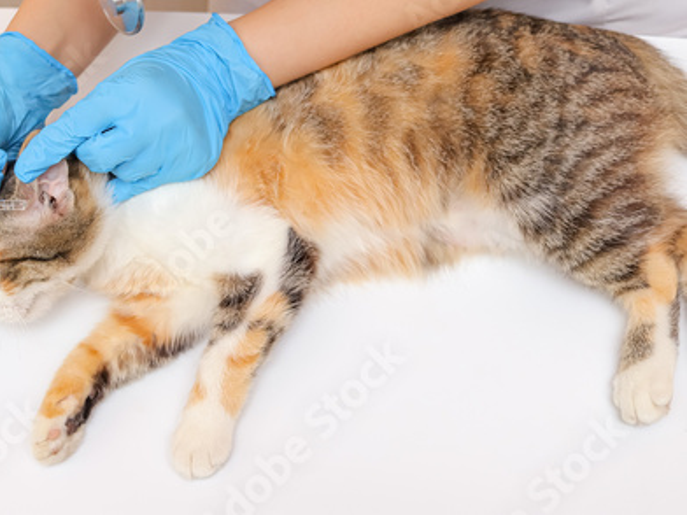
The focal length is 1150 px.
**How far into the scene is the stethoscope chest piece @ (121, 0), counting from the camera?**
Somewhere near 0.666 metres.

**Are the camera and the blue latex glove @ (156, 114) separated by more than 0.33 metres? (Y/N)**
Y

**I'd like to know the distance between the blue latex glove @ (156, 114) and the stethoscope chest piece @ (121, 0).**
Looks like 0.105 metres.

